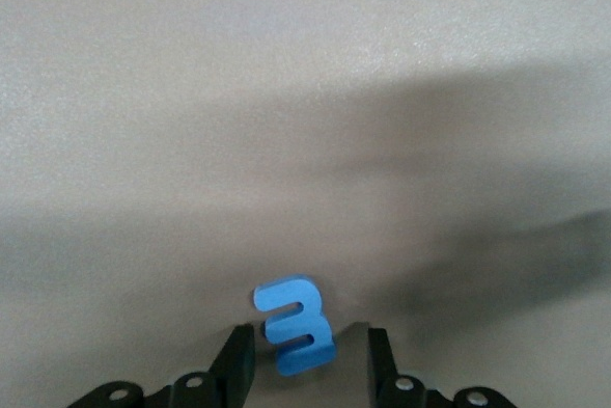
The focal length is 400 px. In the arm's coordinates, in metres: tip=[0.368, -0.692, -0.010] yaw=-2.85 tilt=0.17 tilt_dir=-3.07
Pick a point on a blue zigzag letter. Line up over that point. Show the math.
Blue zigzag letter: pixel (305, 324)
Going straight down, the gripper lands at: (309, 361)
Offset right in the image ≈ -0.002 m
Offset up in the image ≈ 0.020 m
Image right, in the arm's axes = (cos(yaw), sin(yaw)) = (cos(-2.85), sin(-2.85)) = (-0.958, -0.287)
Image up, in the arm's axes = (-sin(yaw), cos(yaw)) = (0.287, -0.958)
Move = offset right · image right + offset up · image up = -0.002 · (-0.958, -0.287) + 0.020 · (0.287, -0.958) = (0.008, -0.019) m
Target = tip + move = (0.368, -0.692) + (0.008, -0.019) = (0.376, -0.711) m
Distance to move = √(0.008² + (-0.019)²) = 0.021 m
Already lined up (within 0.02 m)? 0.021 ≥ 0.02, so no
